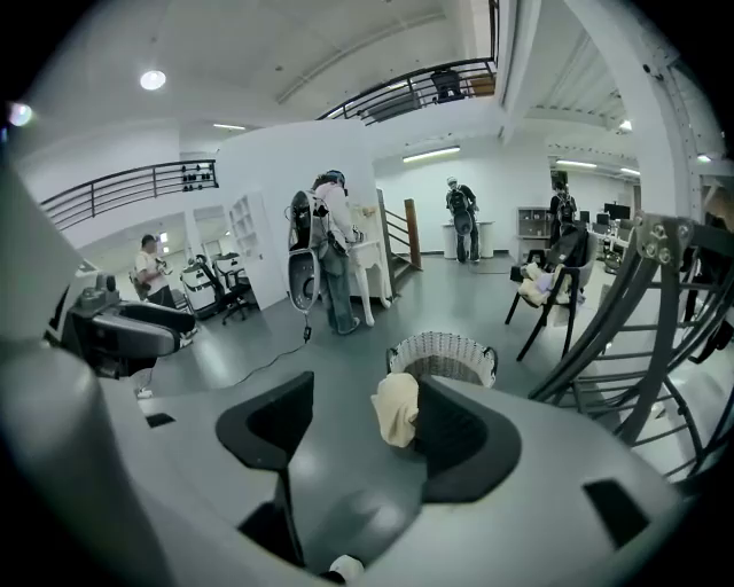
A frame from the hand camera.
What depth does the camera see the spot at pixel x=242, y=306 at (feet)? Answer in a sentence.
Looking through the camera, the spot at pixel x=242, y=306 is about 8.2 ft away.
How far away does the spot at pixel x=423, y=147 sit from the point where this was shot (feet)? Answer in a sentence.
The spot at pixel x=423, y=147 lies at roughly 10.5 ft from the camera.
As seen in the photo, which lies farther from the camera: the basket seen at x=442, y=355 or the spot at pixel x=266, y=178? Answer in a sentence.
Of the two, the basket seen at x=442, y=355 and the spot at pixel x=266, y=178, the farther is the spot at pixel x=266, y=178.
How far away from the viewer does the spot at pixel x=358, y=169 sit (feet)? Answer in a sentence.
The picture puts the spot at pixel x=358, y=169 at a depth of 5.1 ft.
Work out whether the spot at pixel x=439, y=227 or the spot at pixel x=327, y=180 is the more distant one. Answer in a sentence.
Of the spot at pixel x=439, y=227 and the spot at pixel x=327, y=180, the more remote from the camera is the spot at pixel x=439, y=227.
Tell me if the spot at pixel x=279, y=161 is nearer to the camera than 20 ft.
yes
